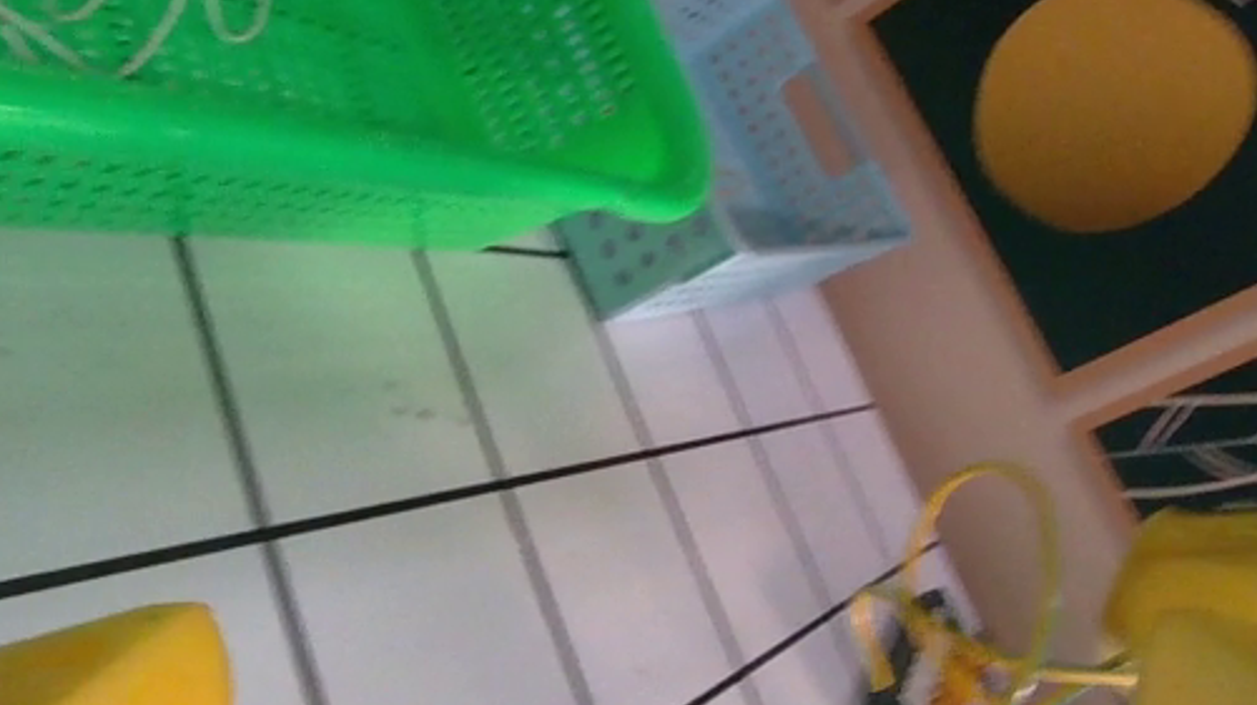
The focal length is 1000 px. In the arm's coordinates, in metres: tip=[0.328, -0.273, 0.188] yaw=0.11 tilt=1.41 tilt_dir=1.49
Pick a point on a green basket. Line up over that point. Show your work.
Green basket: pixel (460, 79)
Going straight down, the gripper lands: below the image
Error right in the image ≈ 0.034 m
Error up in the image ≈ 0.344 m
Image right, in the arm's axes = (cos(yaw), sin(yaw)) = (cos(0.11), sin(0.11)) = (0.994, 0.110)
Image up, in the arm's axes = (-sin(yaw), cos(yaw)) = (-0.110, 0.994)
Move = error right × image right + error up × image up = 0.034 × (0.994, 0.110) + 0.344 × (-0.110, 0.994) = (-0.004, 0.346) m
New position = tip + move = (0.328, -0.273) + (-0.004, 0.346) = (0.324, 0.073) m
Distance to move = √((-0.004)² + 0.346²) = 0.346 m
Lined up before moving (within 0.02 m)? 0.346 ≥ 0.02, so no
